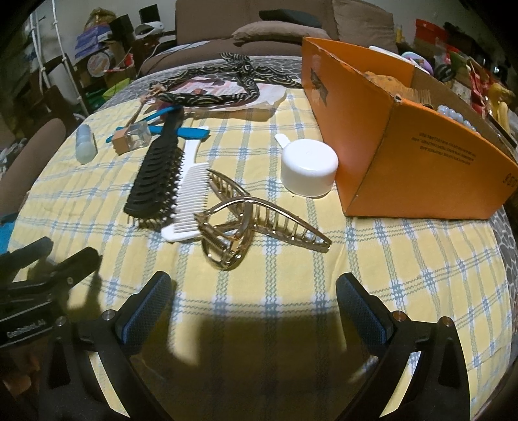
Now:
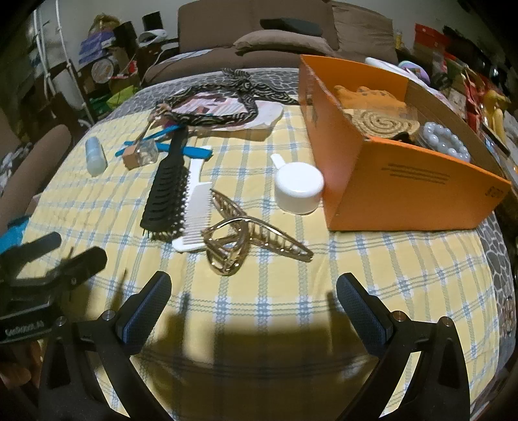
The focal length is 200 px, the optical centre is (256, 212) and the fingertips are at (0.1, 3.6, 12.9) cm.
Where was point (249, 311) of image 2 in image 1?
[254, 313]
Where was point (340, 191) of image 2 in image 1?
[359, 168]
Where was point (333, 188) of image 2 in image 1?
[350, 167]
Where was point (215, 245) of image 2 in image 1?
[213, 233]
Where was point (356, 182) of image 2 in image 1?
[382, 154]
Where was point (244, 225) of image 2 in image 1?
[248, 207]
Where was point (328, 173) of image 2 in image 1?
[343, 150]
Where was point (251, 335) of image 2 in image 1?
[257, 343]
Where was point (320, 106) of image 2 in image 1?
[332, 80]
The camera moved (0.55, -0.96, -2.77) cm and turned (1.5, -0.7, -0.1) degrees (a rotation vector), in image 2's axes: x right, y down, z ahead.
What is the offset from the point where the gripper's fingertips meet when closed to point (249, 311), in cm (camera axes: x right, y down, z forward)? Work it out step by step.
Same point in image 1: (254, 313)
Lens distortion: small
Corrected for the turn = (254, 313) rotated by (-1.5, 0.7, 0.1) degrees = (256, 320)
Parallax in y = 320 − 311 = 9 px, too small to triangulate
Depth ≈ 13.8 cm
Right of the camera ≈ -0.6 cm
Down from the camera ≈ 7.5 cm
From the fingertips = (right, down, depth) − fingertips = (-0.6, 7.5, 13.8) − (0.1, 3.6, 12.9) = (-0.7, 3.9, 0.9) cm
Between the fingers? no
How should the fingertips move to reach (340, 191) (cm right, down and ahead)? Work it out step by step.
Same point in image 1: (359, 168)
Lens distortion: too large to triangulate
Depth ≈ 13.4 cm
Right of the camera ≈ 6.0 cm
Down from the camera ≈ -1.5 cm
From the fingertips = (right, down, depth) − fingertips = (6.0, -1.5, 13.4) − (0.1, 3.6, 12.9) = (5.9, -5.1, 0.5) cm
Between the fingers? no
